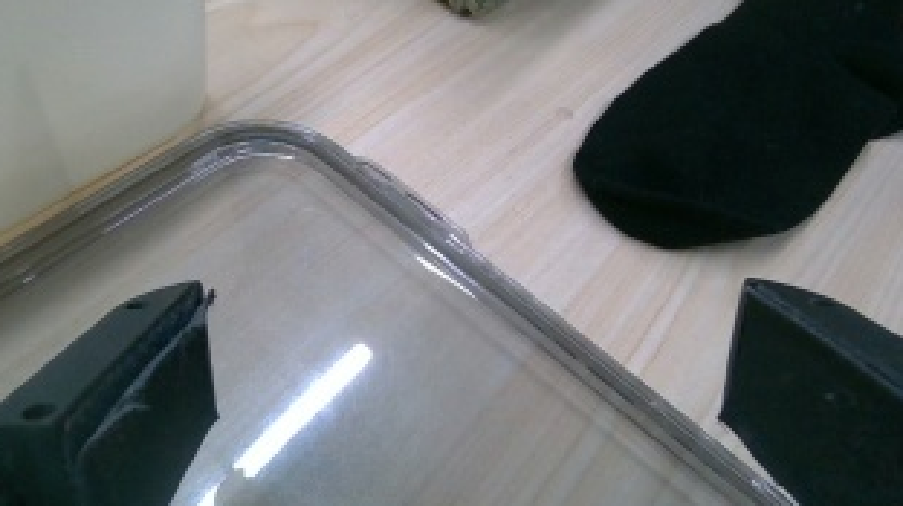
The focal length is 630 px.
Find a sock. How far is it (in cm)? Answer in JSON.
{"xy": [722, 148], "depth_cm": 21.4}
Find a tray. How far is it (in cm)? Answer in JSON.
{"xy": [444, 472], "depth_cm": 14.3}
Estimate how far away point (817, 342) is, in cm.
7.5
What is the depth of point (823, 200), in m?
0.215
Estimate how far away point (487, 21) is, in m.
0.240
